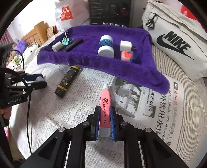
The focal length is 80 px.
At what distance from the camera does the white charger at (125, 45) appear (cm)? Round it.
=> About 17 centimetres.
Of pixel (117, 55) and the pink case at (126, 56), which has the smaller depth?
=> The pink case at (126, 56) is nearer.
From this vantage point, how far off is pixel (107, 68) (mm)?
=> Pixel (107, 68) sits about 149 millimetres away.
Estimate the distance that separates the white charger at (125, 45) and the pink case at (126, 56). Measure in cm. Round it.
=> Around 4 centimetres, point to point.
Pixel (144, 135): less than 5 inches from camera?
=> Yes
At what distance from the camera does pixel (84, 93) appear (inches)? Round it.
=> 6 inches.
